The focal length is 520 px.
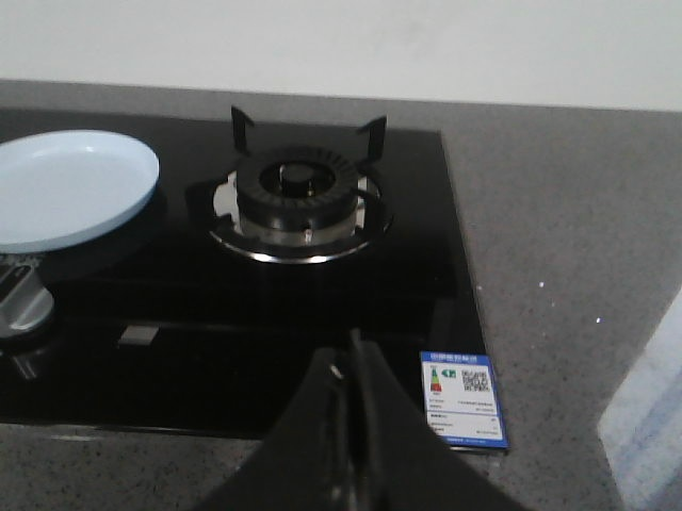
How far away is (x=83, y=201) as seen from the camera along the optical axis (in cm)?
47.2

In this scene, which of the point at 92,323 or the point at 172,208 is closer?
the point at 92,323

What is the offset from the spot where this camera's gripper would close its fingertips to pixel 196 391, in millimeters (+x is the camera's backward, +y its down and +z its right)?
(-214, 61, -91)

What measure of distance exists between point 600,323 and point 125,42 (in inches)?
25.24

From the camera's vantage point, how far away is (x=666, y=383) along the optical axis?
1.164 ft

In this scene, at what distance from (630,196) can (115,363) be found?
0.497m

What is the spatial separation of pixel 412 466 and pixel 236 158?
20.11 inches

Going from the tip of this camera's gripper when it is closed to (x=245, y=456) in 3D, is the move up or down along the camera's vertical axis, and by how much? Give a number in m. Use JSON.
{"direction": "down", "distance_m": 0.091}

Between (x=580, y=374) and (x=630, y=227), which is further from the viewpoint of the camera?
(x=630, y=227)

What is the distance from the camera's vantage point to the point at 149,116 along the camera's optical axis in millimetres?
623

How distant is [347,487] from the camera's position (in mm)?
98

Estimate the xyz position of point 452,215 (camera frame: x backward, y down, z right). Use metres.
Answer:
(-0.487, -0.026, 0.107)

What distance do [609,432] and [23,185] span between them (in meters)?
0.513

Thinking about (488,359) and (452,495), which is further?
(488,359)

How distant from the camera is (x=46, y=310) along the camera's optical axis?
0.358 metres

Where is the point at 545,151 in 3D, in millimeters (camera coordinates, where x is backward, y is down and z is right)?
(-599, -104, 235)

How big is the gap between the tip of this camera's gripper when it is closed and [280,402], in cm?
22.2

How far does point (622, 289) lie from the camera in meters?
0.426

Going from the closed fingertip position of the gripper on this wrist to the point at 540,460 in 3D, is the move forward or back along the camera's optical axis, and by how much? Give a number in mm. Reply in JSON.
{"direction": "forward", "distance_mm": 191}

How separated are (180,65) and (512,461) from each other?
622 millimetres

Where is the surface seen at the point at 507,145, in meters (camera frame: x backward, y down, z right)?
(-0.608, -0.113, 0.196)

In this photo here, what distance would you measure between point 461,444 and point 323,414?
0.250 meters

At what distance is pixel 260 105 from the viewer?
669mm

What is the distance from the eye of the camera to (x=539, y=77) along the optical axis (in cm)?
69.8

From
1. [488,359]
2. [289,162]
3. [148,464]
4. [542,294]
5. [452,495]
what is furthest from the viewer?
[289,162]

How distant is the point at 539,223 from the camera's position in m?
0.492

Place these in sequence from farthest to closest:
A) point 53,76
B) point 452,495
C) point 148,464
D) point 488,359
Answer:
point 53,76
point 488,359
point 148,464
point 452,495
